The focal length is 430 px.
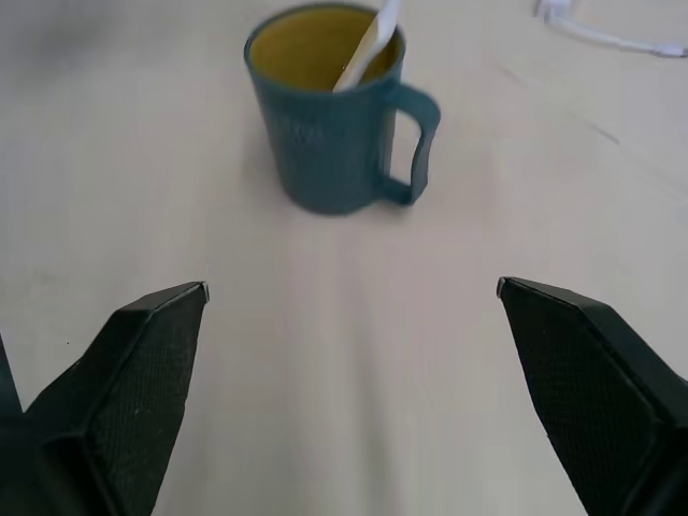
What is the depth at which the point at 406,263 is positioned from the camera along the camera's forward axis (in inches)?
9.64

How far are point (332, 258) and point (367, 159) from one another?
6.0 cm

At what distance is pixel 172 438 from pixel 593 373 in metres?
0.07

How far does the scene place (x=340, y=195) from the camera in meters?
0.25

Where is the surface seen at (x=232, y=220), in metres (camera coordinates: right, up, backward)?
(-0.066, 0.023, -0.266)

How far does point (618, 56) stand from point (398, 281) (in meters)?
0.28

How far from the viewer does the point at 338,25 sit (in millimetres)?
227

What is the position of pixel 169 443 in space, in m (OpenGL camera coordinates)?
(-0.031, -0.035, -0.078)

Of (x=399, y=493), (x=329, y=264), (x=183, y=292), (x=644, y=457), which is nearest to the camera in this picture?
(x=644, y=457)

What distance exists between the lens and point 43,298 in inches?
9.53

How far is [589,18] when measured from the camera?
1.209 feet

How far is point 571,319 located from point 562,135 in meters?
0.27

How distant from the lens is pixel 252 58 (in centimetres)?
20.4

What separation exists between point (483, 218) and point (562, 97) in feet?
0.46

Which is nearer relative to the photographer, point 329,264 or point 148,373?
point 148,373

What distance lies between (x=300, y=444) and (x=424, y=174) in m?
0.15

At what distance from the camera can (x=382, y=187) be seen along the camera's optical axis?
0.26m

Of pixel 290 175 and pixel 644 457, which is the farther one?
pixel 290 175

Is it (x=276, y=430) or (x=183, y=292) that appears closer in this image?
(x=183, y=292)

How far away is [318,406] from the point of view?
0.20 metres

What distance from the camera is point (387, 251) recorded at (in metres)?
0.25

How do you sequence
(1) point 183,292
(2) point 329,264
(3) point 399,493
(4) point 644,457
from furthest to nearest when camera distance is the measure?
(2) point 329,264 > (3) point 399,493 > (1) point 183,292 > (4) point 644,457

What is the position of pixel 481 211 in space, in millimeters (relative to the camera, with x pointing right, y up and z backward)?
(88, 28, -262)
